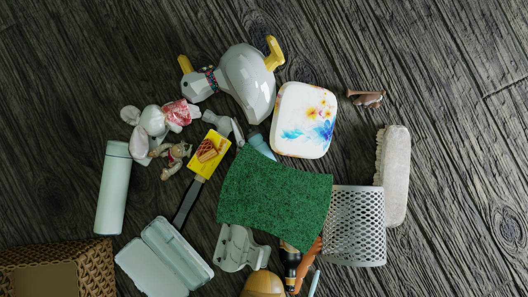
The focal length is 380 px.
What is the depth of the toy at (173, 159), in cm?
93.9
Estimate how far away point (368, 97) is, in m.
0.980
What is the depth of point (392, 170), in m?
0.968
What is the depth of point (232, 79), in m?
0.862
